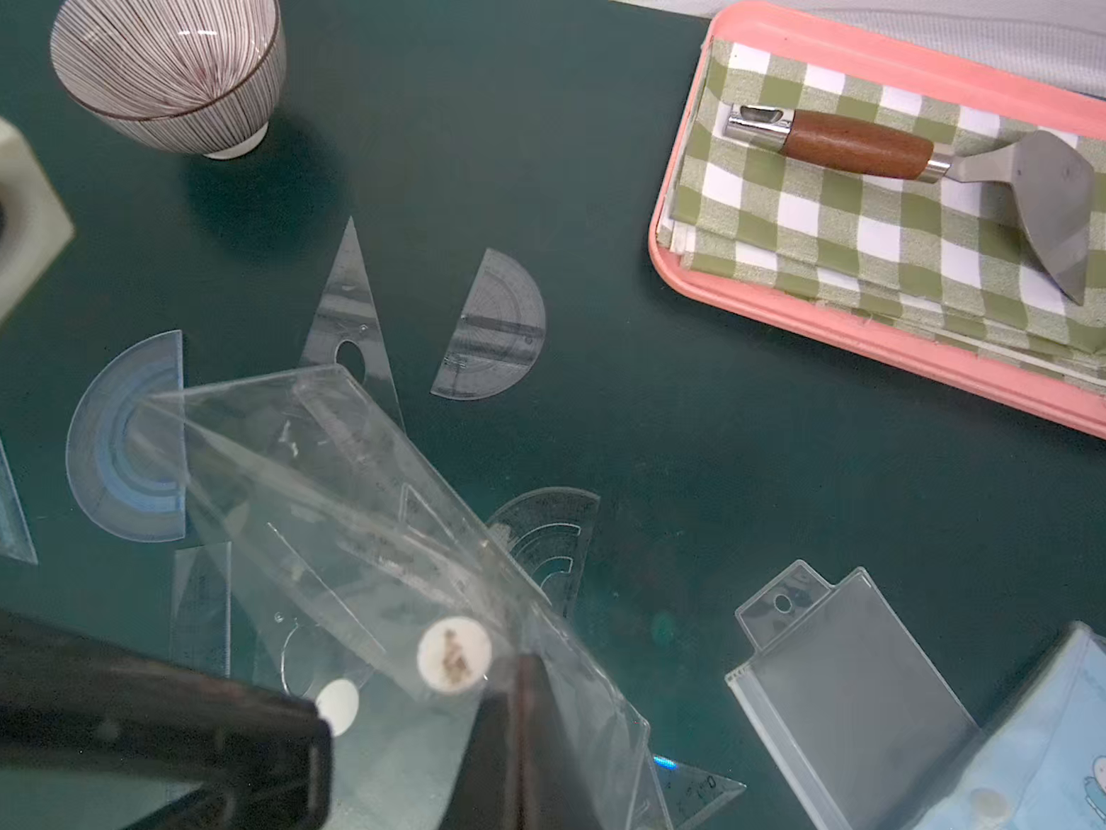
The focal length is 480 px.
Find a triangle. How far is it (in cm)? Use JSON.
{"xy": [346, 314], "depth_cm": 27.2}
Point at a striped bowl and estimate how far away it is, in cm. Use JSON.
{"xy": [176, 69], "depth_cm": 28.5}
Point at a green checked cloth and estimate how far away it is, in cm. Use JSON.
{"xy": [913, 255], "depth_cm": 28.3}
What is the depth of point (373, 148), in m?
0.305
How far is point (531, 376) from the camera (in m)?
0.264
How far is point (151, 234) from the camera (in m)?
0.283
